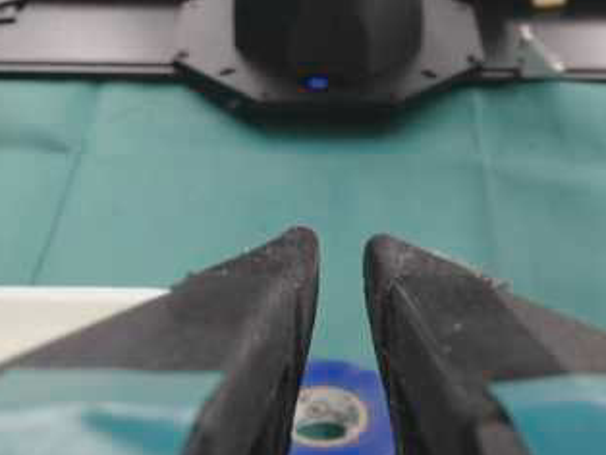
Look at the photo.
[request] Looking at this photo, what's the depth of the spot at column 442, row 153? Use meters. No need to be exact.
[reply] 0.75 m
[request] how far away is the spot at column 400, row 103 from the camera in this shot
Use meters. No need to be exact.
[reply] 0.77 m
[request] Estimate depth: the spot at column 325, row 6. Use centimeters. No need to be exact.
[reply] 76 cm
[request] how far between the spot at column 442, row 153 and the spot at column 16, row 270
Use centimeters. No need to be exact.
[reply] 27 cm
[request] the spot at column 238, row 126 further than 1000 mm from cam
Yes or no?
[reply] no
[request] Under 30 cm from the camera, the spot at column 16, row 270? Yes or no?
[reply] no
